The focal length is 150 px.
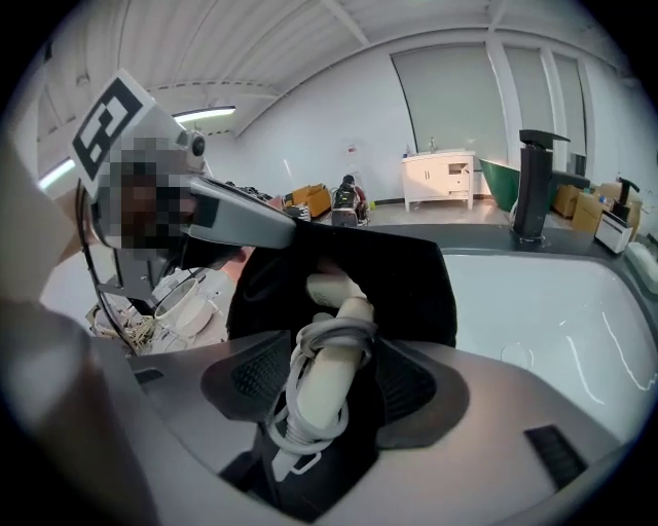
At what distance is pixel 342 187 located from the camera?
6.573 ft

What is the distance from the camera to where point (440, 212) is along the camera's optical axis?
6.193ft

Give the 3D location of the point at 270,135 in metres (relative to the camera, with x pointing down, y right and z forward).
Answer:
(-2.824, -1.361, 2.916)

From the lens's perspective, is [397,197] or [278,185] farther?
[278,185]

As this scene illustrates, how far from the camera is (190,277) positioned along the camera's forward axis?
2.755 metres

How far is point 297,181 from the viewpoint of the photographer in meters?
3.354

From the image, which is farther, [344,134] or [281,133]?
[281,133]

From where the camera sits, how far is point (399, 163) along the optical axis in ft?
7.324

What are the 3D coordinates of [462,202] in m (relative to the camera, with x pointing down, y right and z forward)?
(-0.851, 2.029, 1.915)

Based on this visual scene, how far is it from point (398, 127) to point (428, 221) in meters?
1.576

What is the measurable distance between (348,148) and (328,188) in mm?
965

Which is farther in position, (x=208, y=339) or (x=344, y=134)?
(x=344, y=134)

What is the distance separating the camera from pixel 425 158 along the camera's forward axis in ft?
5.424

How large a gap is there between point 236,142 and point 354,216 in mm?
4302

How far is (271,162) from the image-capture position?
3.357 metres

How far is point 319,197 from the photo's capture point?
9.834 ft

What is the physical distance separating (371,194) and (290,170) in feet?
6.404

